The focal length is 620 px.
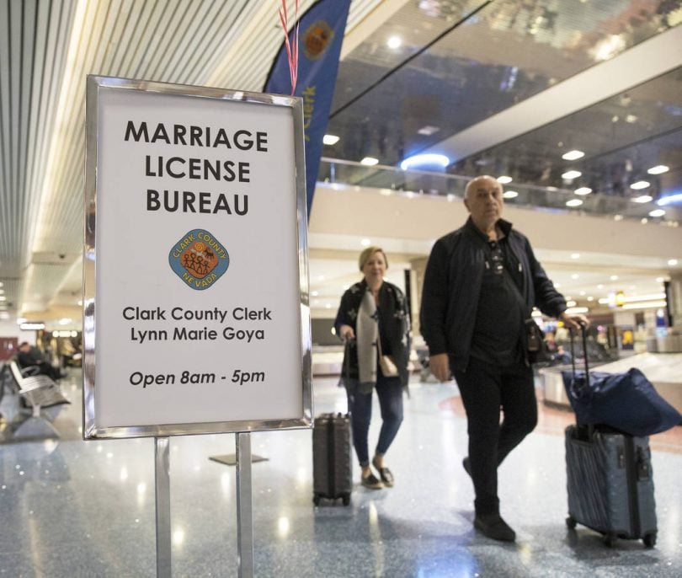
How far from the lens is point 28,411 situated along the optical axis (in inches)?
364

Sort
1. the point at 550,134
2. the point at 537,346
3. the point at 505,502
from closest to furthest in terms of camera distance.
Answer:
1. the point at 537,346
2. the point at 505,502
3. the point at 550,134

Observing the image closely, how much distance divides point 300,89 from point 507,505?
2.62 m

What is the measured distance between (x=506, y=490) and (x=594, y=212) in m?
15.4

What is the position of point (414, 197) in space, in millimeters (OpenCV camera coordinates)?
(1782, -2210, 15023)

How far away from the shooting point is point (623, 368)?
7148mm

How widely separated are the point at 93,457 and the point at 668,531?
4467mm

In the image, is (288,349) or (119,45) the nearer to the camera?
(288,349)

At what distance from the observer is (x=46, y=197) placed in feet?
39.9

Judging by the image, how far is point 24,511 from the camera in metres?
3.54

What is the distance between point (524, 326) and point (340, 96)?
8881mm

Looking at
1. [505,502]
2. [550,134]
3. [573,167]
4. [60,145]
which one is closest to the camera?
[505,502]

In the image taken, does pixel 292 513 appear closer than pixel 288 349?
No

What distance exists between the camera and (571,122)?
12.6 metres

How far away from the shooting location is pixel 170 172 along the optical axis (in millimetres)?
1410

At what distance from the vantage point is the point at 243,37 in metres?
6.47

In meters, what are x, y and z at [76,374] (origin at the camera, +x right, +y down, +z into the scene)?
(-10.33, 3.33, 24.23)

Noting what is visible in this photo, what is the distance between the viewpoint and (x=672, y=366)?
6910mm

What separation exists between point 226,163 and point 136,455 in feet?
14.9

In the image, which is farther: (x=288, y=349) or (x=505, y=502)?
(x=505, y=502)

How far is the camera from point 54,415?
9008mm

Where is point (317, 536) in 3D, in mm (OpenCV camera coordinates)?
(-107, 1142, 2869)

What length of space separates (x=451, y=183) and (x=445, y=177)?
27cm
